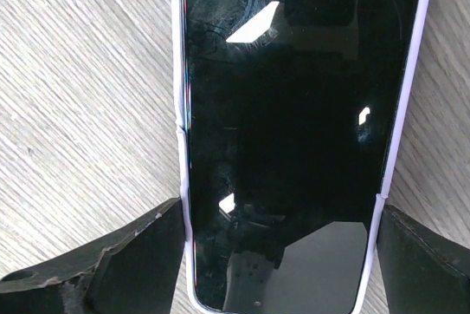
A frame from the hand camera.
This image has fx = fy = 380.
The phone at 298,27 within 1.1 inches of the fingers' ends? True or false?
Answer: false
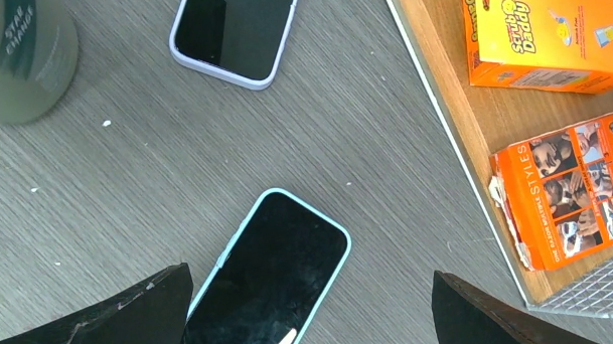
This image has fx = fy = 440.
The phone case at 191,63 within 18 inches of the fingers' ends? True or false?
Answer: true
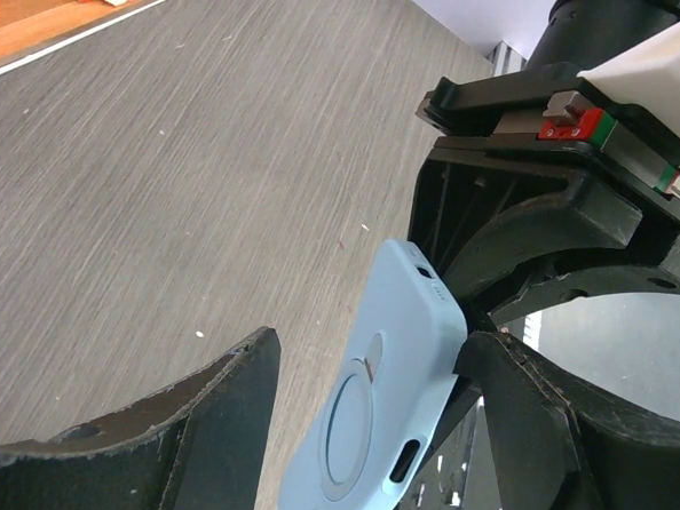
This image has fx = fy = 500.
The light blue phone case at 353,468 within 1.8 inches of the fingers' ends? True or false?
Answer: false
